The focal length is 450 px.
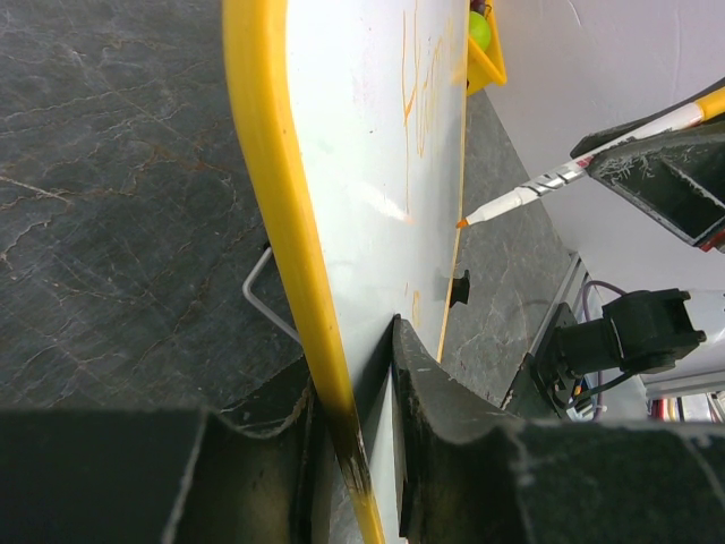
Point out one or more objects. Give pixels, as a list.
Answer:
- wire stand (248, 288)

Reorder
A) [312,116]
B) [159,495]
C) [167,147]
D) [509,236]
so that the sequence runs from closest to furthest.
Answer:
[159,495] → [312,116] → [167,147] → [509,236]

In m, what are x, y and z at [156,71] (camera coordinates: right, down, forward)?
(-0.131, -0.124, 0.272)

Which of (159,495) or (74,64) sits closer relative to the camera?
(159,495)

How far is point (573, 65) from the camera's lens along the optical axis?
697 mm

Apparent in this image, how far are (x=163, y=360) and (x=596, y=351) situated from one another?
0.49 metres

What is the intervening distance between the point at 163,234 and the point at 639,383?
87.1 cm

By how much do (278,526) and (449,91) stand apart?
0.23m

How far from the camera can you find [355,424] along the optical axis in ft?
0.33

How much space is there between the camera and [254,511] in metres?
0.06

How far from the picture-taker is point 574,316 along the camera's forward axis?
66.1 centimetres

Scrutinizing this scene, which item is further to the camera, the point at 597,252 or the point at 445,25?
the point at 597,252

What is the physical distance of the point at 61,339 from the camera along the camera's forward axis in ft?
0.62

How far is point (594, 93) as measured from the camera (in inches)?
27.38

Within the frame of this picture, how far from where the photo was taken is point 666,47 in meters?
0.63

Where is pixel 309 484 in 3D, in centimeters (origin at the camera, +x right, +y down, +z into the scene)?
(-1.2, 4.3, 9.0)

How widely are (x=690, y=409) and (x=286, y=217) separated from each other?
44.70 inches

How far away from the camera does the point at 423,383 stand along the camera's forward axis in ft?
0.33
